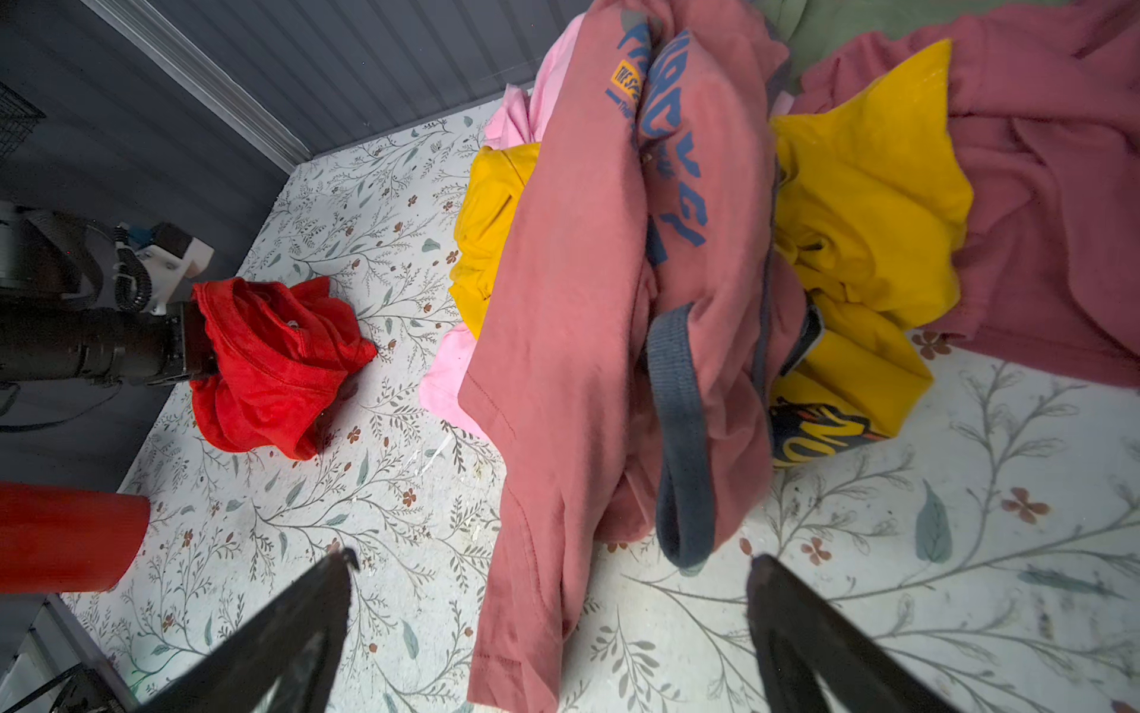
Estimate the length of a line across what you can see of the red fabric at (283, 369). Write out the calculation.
Real size ≈ 15.5 cm
Opposite edges: (282, 451), (286, 286)
Size in the image = √((286 − 282)² + (451 − 286)²) = 165 px
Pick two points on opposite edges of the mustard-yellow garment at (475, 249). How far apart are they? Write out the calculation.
Real size ≈ 14.0 cm
Opposite edges: (457, 307), (509, 148)
Size in the image = √((509 − 457)² + (307 − 148)²) = 167 px
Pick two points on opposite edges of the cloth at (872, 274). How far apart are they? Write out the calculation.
Real size ≈ 17.5 cm
Opposite edges: (872, 84), (872, 440)
Size in the image = 440 − 84 = 356 px
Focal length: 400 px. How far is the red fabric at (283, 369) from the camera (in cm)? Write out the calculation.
Depth = focal length × real size / size in the image = 400 × 15.5 / 165 = 37.6 cm
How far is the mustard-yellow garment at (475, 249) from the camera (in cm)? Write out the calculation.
Depth = focal length × real size / size in the image = 400 × 14.0 / 167 = 33.5 cm
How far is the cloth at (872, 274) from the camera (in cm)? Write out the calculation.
Depth = focal length × real size / size in the image = 400 × 17.5 / 356 = 19.7 cm
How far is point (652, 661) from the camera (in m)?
0.219
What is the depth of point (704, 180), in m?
0.185
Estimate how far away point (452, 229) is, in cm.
46.3
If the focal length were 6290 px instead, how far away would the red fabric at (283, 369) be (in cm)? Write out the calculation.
Depth = focal length × real size / size in the image = 6290 × 15.5 / 165 = 590.9 cm
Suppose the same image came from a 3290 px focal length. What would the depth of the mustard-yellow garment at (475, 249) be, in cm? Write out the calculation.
Depth = focal length × real size / size in the image = 3290 × 14.0 / 167 = 275.8 cm
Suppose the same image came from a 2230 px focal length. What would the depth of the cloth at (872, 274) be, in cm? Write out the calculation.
Depth = focal length × real size / size in the image = 2230 × 17.5 / 356 = 109.6 cm
